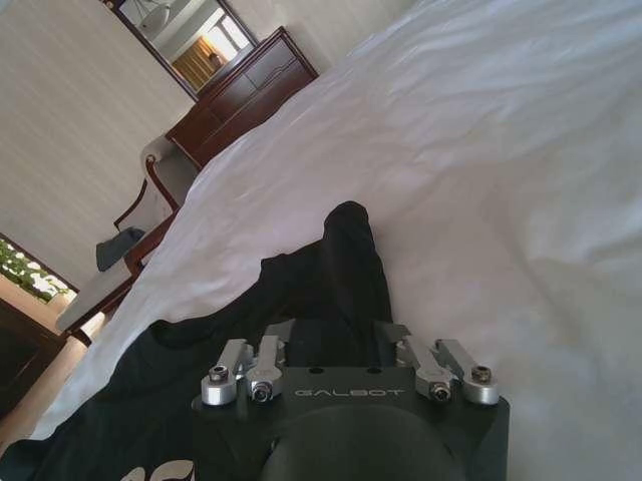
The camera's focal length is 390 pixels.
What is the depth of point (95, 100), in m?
3.08
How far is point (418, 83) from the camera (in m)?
0.53
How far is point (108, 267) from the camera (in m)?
3.35
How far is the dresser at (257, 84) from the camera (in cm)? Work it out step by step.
Actual size ≈ 108.9 cm
Opposite edges: (179, 147), (300, 51)
Size in the image = √((300 - 179)² + (147 - 51)²) = 154 px
Distance = focal length × actual size / size in the image = 390 × 108.9 / 154 = 275.8 cm
